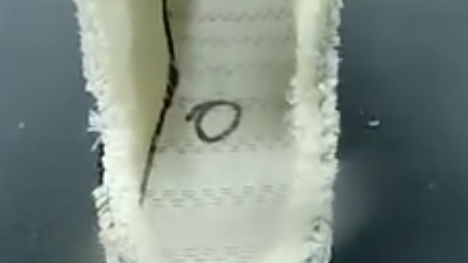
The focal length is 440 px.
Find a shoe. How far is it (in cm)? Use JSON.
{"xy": [235, 236], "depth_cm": 14.9}
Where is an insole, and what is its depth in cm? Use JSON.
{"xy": [220, 176], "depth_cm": 16.4}
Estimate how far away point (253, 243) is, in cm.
14.7
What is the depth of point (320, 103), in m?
0.127
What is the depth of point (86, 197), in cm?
16.6
